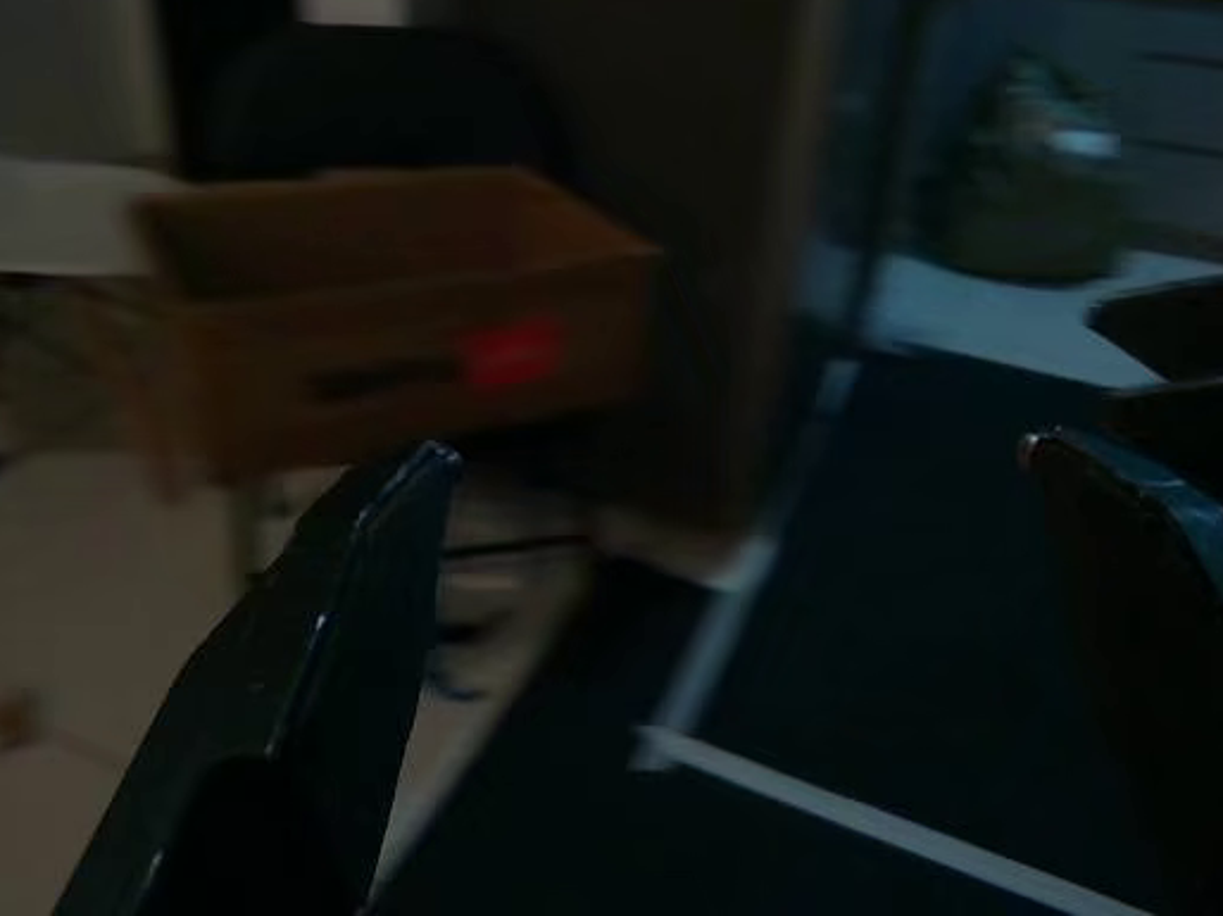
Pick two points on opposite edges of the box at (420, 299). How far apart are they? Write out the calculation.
Real size ≈ 43.0 cm
Edge pixels: (174, 342), (654, 259)
Size in the image = sqrt((654 - 174)^2 + (342 - 259)^2) = 487 px
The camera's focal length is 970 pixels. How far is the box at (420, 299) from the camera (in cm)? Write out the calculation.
Distance = focal length * real size / size in the image = 970 * 43.0 / 487 = 85.6 cm
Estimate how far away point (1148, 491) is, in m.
0.085
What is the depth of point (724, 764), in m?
1.023
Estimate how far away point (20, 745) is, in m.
0.999
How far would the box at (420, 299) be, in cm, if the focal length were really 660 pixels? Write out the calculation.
Distance = focal length * real size / size in the image = 660 * 43.0 / 487 = 58.3 cm
